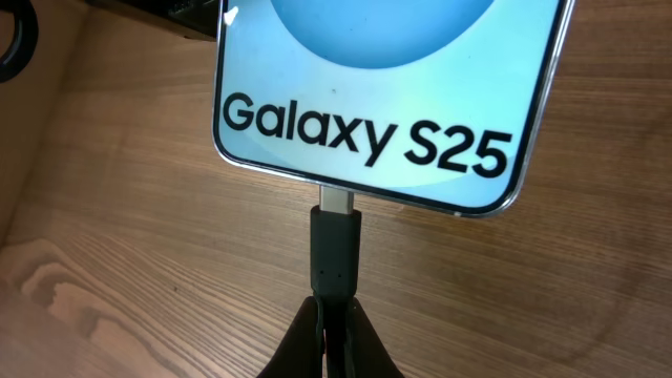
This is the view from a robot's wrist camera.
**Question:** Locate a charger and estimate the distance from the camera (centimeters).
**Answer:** (336, 247), 8.5 cm

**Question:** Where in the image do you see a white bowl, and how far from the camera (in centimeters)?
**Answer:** I don't see the white bowl anywhere in the frame.

